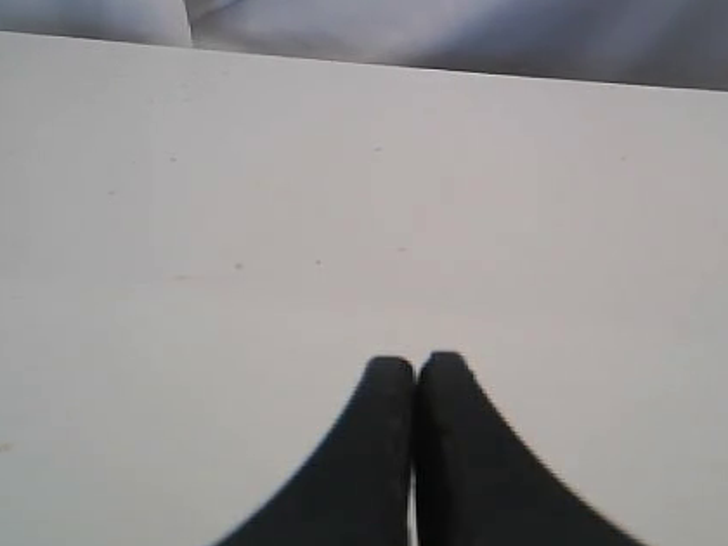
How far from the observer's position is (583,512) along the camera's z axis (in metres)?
0.078

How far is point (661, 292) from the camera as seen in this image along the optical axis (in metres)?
0.448

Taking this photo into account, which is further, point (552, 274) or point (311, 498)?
point (552, 274)

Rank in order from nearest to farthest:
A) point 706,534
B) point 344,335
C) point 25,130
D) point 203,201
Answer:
point 706,534 < point 344,335 < point 203,201 < point 25,130

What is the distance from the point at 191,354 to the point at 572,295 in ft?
0.644

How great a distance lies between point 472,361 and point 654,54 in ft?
1.804

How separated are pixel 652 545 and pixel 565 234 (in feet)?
0.697

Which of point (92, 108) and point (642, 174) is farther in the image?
point (92, 108)

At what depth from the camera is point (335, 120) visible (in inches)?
24.52

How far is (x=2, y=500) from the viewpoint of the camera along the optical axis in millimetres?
346

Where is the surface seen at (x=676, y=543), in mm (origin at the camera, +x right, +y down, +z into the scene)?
(117, 101, 323)

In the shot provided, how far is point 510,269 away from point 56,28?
62.4 centimetres

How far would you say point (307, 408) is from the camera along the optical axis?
1.259 feet

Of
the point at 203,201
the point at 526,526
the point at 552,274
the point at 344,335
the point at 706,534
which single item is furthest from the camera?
the point at 203,201

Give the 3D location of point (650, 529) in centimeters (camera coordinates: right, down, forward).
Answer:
(10.9, 9.7, 32.8)

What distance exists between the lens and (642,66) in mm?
837

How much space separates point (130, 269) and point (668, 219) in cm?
31.3

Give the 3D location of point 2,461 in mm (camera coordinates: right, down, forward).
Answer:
(-146, 76, 363)

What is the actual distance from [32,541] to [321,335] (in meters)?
0.153

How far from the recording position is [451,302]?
0.443m

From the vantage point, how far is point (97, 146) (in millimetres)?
590

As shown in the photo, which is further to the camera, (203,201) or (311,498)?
(203,201)

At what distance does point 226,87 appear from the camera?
673mm
